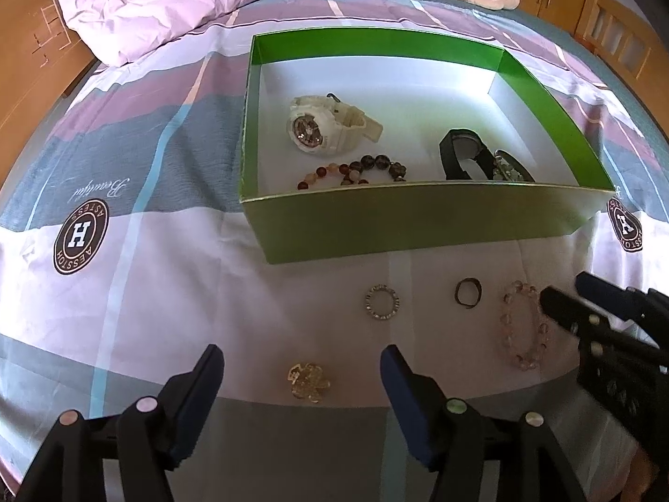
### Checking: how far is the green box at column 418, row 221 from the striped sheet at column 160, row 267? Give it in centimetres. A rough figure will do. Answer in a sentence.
The green box at column 418, row 221 and the striped sheet at column 160, row 267 are 18 cm apart.

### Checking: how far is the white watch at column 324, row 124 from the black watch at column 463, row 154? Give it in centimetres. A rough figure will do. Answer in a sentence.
The white watch at column 324, row 124 and the black watch at column 463, row 154 are 12 cm apart.

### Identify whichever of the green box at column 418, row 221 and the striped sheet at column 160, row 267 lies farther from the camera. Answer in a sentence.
Looking at the green box at column 418, row 221 and the striped sheet at column 160, row 267, the one further back is the striped sheet.

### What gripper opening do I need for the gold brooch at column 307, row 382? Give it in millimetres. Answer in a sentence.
The real width of the gold brooch at column 307, row 382 is roughly 25 mm.

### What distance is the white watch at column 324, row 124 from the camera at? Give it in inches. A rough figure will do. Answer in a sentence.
The depth of the white watch at column 324, row 124 is 7 in.

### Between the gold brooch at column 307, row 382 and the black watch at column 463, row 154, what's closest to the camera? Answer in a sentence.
In the comparison between the gold brooch at column 307, row 382 and the black watch at column 463, row 154, the closer to the camera is the gold brooch.

